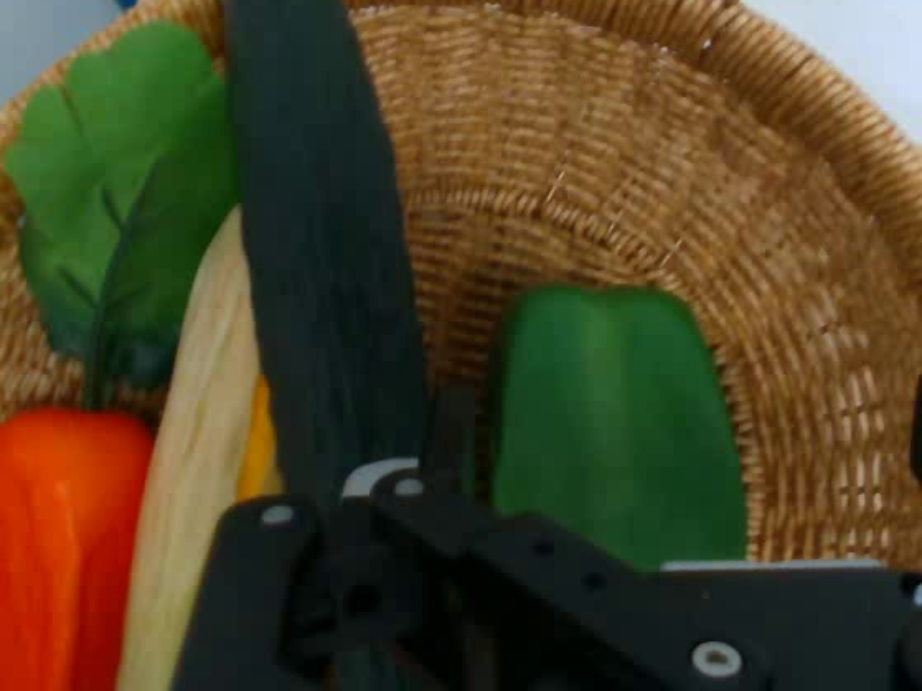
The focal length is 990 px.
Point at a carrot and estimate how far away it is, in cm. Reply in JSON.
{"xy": [65, 545], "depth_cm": 23.3}
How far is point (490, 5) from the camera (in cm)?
25.5
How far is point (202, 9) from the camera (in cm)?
23.6
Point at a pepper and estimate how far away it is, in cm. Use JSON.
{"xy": [616, 424], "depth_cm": 22.1}
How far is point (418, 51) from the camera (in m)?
0.27
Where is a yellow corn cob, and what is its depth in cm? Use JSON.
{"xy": [188, 459], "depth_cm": 23.1}
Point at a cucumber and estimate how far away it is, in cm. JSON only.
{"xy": [312, 230], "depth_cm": 21.6}
